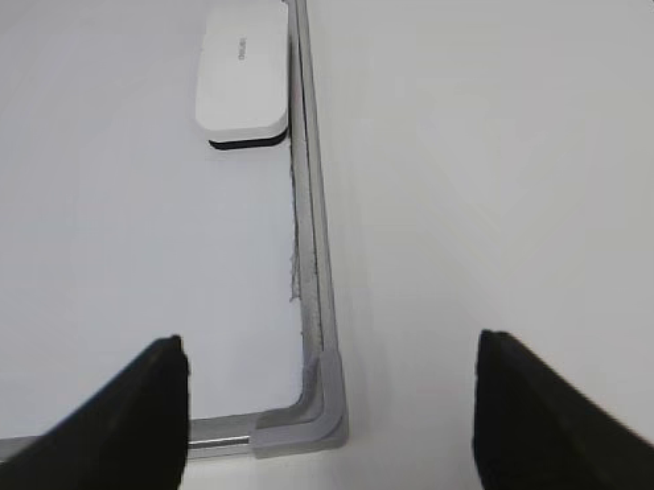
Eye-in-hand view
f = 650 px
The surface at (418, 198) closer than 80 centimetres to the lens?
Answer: Yes.
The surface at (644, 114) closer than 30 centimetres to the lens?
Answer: No.
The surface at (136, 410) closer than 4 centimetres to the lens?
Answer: No.
